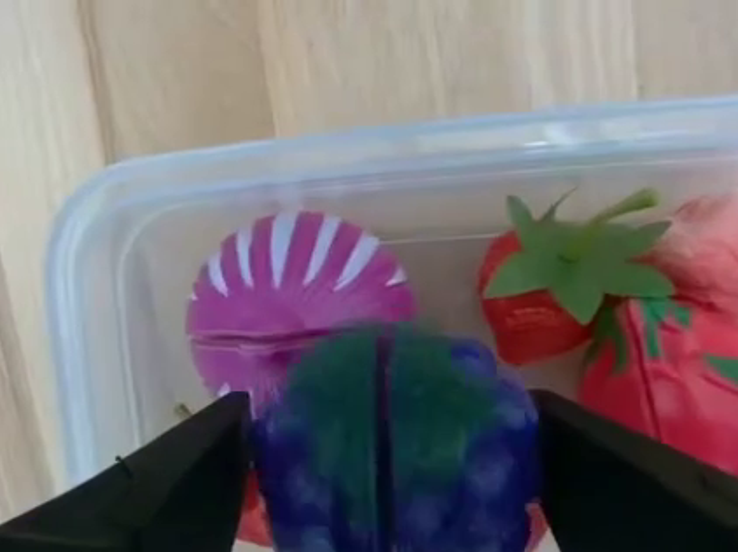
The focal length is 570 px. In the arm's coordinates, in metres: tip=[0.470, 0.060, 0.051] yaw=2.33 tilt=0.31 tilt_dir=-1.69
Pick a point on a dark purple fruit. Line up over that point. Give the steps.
Dark purple fruit: at (394, 470)
Going straight down, the gripper lands at: (385, 414)
Error right in the image ≈ 0.004 m
Error up in the image ≈ -0.001 m
Image right, in the arm's axes = (cos(yaw), sin(yaw)) = (cos(2.33), sin(2.33)) = (-0.688, 0.725)
Image up, in the arm's axes = (-sin(yaw), cos(yaw)) = (-0.725, -0.688)
Move = error right · image right + error up · image up = 0.004 · (-0.688, 0.725) + (-0.001) · (-0.725, -0.688) = (-0.002, 0.004) m
Goal = tip + move = (0.470, 0.060) + (-0.002, 0.004) = (0.468, 0.064) m
Distance to move = √((-0.002)² + 0.004²) = 0.004 m
Lined up to begin with (within 0.02 m)? 0.004 < 0.02, so yes
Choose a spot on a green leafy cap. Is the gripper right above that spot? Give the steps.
Green leafy cap: at (551, 287)
Going straight down, the gripper lands at: (385, 414)
Error right in the image ≈ 0.033 m
Error up in the image ≈ 0.023 m
Image right, in the arm's axes = (cos(yaw), sin(yaw)) = (cos(2.33), sin(2.33)) = (-0.688, 0.725)
Image up, in the arm's axes = (-sin(yaw), cos(yaw)) = (-0.725, -0.688)
Move = error right · image right + error up · image up = 0.033 · (-0.688, 0.725) + 0.023 · (-0.725, -0.688) = (-0.039, 0.008) m
Goal = tip + move = (0.470, 0.060) + (-0.039, 0.008) = (0.431, 0.068) m
Distance to move = √((-0.039)² + 0.008²) = 0.040 m
Lined up (within 0.02 m)? 0.040 ≥ 0.02, so no
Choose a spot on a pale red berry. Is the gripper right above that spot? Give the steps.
Pale red berry: at (723, 245)
Going straight down, the gripper lands at: (385, 414)
Error right in the image ≈ 0.066 m
Error up in the image ≈ 0.032 m
Image right, in the arm's axes = (cos(yaw), sin(yaw)) = (cos(2.33), sin(2.33)) = (-0.688, 0.725)
Image up, in the arm's axes = (-sin(yaw), cos(yaw)) = (-0.725, -0.688)
Move = error right · image right + error up · image up = 0.066 · (-0.688, 0.725) + 0.032 · (-0.725, -0.688) = (-0.069, 0.026) m
Goal = tip + move = (0.470, 0.060) + (-0.069, 0.026) = (0.401, 0.086) m
Distance to move = √((-0.069)² + 0.026²) = 0.074 m
Lined up (within 0.02 m)? 0.074 ≥ 0.02, so no
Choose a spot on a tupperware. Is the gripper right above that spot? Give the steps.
Tupperware: at (102, 262)
Going straight down, the gripper lands at: (385, 414)
Error right in the image ≈ -0.091 m
Error up in the image ≈ 0.027 m
Image right, in the arm's axes = (cos(yaw), sin(yaw)) = (cos(2.33), sin(2.33)) = (-0.688, 0.725)
Image up, in the arm's axes = (-sin(yaw), cos(yaw)) = (-0.725, -0.688)
Move = error right · image right + error up · image up = -0.091 · (-0.688, 0.725) + 0.027 · (-0.725, -0.688) = (0.043, -0.085) m
Goal = tip + move = (0.470, 0.060) + (0.043, -0.085) = (0.513, -0.025) m
Distance to move = √(0.043² + (-0.085)²) = 0.095 m
Lined up (within 0.02 m)? 0.095 ≥ 0.02, so no
